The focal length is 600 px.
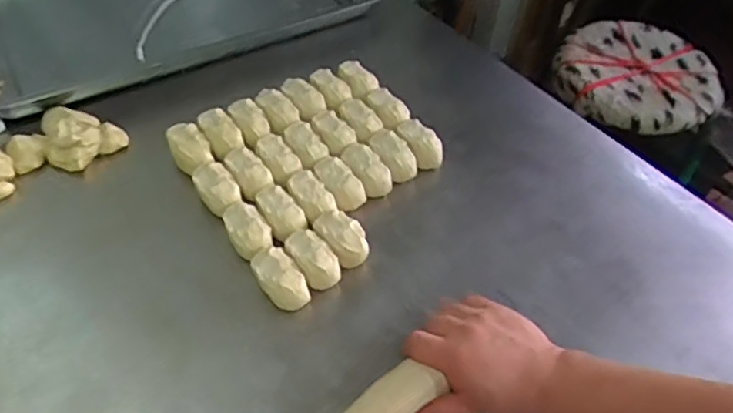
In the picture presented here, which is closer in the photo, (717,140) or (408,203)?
(408,203)

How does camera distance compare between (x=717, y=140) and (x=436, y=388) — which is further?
(x=717, y=140)

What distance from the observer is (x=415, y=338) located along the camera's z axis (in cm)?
57.0

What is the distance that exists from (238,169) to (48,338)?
26.8 cm

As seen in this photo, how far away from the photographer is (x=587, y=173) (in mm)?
802

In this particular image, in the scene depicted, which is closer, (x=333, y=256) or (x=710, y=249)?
(x=333, y=256)

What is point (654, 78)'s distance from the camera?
1116 mm

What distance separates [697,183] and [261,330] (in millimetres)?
1178

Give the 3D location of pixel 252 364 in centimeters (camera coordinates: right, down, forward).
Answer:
(-11.4, 15.8, 60.2)

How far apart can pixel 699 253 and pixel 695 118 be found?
45.8 centimetres

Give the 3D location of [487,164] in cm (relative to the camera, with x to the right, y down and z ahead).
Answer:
(15.5, -5.4, 77.3)

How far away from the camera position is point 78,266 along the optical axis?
689mm

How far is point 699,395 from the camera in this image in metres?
0.43

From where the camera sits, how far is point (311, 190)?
2.304 feet

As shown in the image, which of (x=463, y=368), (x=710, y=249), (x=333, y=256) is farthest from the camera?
(x=710, y=249)

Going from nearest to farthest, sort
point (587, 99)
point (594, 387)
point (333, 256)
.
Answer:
point (594, 387), point (333, 256), point (587, 99)

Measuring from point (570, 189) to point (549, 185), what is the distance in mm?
33

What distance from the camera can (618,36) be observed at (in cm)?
117.6

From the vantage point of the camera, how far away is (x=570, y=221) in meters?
0.73

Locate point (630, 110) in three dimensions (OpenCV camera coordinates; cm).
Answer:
(47.6, -17.2, 108.5)

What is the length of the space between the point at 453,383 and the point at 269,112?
414 mm

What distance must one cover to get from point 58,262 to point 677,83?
1053 millimetres

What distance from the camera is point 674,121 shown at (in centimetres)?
107.4
